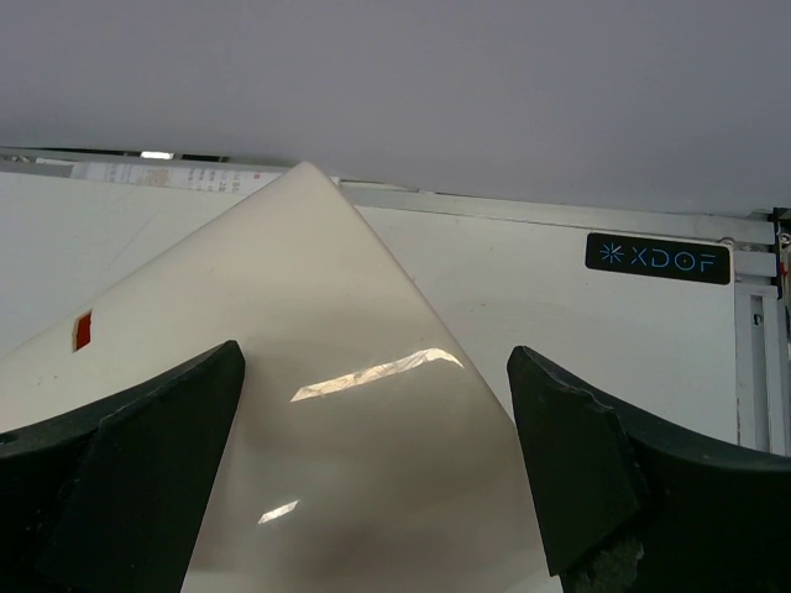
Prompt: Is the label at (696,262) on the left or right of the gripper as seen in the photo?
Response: Right, that's it.

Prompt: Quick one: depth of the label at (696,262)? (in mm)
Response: Close to 394 mm.

